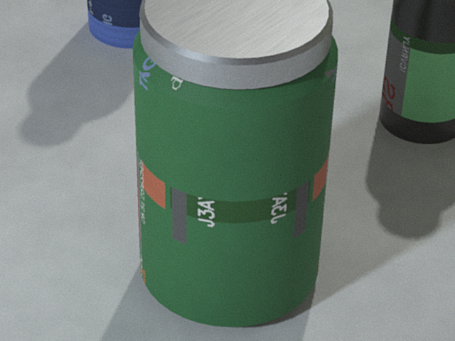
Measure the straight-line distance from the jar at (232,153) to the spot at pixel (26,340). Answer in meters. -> ~0.139 m
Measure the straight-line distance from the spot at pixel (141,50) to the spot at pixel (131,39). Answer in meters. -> ~0.235 m
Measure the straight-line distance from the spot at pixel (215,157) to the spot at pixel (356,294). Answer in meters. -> ~0.126 m
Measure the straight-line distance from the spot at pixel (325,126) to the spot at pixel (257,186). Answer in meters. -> ~0.039 m
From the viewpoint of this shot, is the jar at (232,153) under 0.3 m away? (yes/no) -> no
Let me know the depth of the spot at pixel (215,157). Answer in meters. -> I'd estimate 0.484 m.
